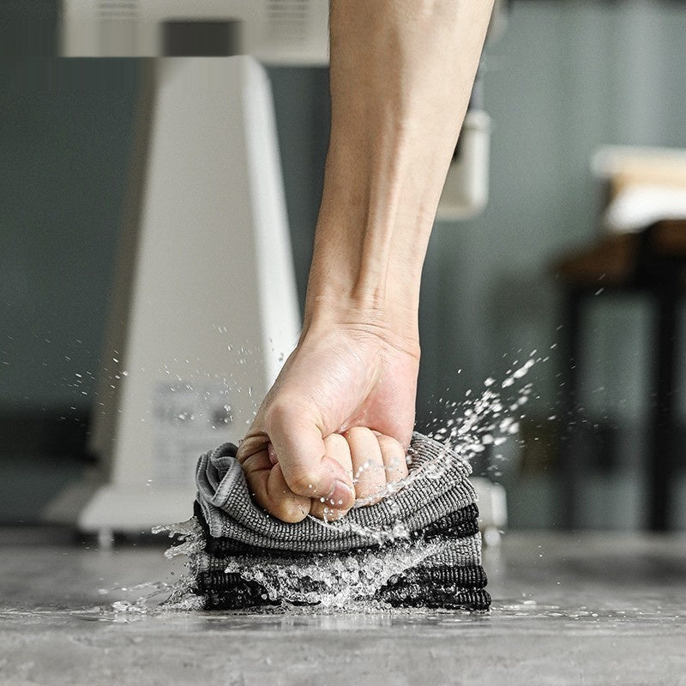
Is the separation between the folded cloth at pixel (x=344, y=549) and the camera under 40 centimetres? no
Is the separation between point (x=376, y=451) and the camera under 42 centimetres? no
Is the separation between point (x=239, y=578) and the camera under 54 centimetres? no
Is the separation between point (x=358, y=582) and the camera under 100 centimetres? yes
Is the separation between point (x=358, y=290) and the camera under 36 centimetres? no
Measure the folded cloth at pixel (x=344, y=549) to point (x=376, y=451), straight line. approx. 6.1 centimetres
